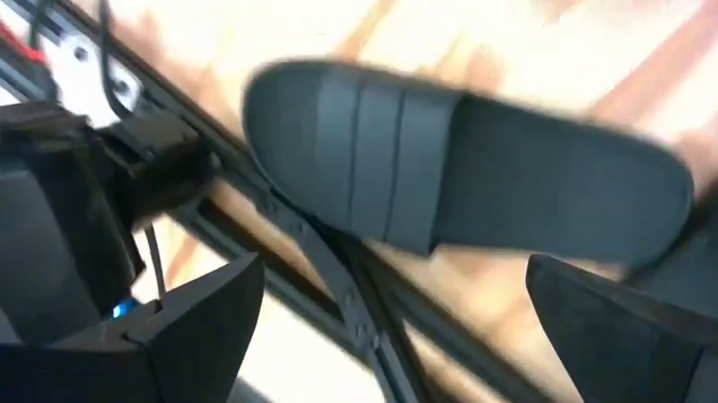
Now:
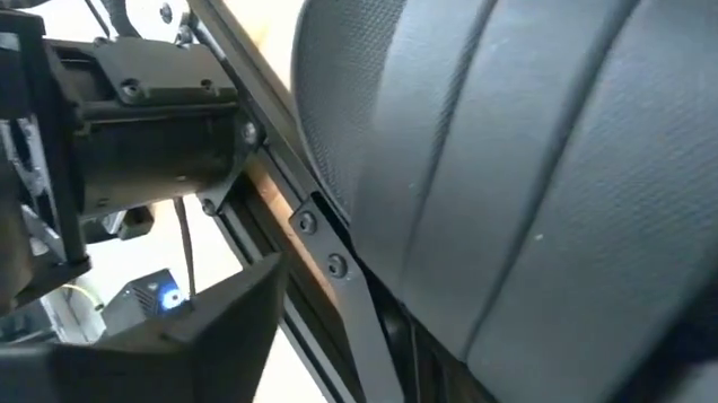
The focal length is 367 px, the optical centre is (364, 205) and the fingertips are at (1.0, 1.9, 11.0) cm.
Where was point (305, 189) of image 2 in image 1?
[263, 187]
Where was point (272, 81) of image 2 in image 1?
[217, 126]
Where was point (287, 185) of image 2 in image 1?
[251, 188]
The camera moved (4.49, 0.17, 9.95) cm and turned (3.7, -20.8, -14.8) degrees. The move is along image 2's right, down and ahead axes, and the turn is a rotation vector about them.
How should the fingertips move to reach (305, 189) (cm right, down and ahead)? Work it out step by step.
Match in image 1: (263, 187)
Lens distortion: small
Corrected for the turn = (263, 187) rotated by (-3.7, 20.8, 14.8) degrees = (402, 203)
Disparity in x = 402 - 305 = 97 px
Pixels from centre = 402 - 364 = 38 px
Depth = (focal length × move right - pixels from centre × move ahead) / disparity = (367 × 4.49 - 38 × 9.95) / 97 = (1647.83 - 378.1) / 97 = 1269.73 / 97 = 13.1 cm
Right of the camera = (x - centre x) × depth / focal length = (305 - 364) × 13.1 / 367 = -2.1 cm
Down from the camera = (y - centre y) × depth / focal length = (189 - 205) × 13.1 / 367 = -0.6 cm
From the fingertips = (right, down, depth) - fingertips = (-2.1, -0.6, 13.1) - (1.0, 1.9, 11.0) = (-3.1, -2.5, 2.1) cm
If I closed now, would that point be between the fingertips? no
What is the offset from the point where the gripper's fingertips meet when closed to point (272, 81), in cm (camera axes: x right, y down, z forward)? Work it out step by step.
Match in image 1: (217, 126)
Lens distortion: small
Corrected for the turn = (217, 126) rotated by (-3.7, 20.8, 14.8) degrees = (377, 139)
Disparity in x = 377 - 272 = 105 px
Pixels from centre = 377 - 364 = 13 px
Depth = (focal length × move right - pixels from centre × move ahead) / disparity = (367 × 4.49 - 13 × 9.95) / 105 = (1647.83 - 129.35) / 105 = 1518.48 / 105 = 14.5 cm
Right of the camera = (x - centre x) × depth / focal length = (272 - 364) × 14.5 / 367 = -3.6 cm
Down from the camera = (y - centre y) × depth / focal length = (81 - 205) × 14.5 / 367 = -4.9 cm
From the fingertips = (right, down, depth) - fingertips = (-3.6, -4.9, 14.5) - (1.0, 1.9, 11.0) = (-4.6, -6.8, 3.5) cm
If I closed now, would that point be between the fingertips? no
